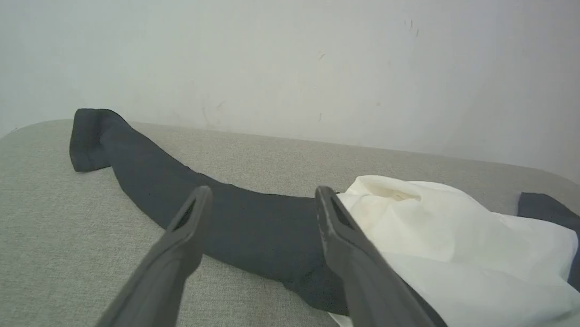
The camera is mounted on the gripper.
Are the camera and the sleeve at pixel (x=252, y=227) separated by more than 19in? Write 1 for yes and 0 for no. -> 0
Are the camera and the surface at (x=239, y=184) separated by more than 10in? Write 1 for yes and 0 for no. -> 1
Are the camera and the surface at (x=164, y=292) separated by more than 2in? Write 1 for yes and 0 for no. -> 1
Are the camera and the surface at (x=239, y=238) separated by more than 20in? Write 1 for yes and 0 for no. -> 0
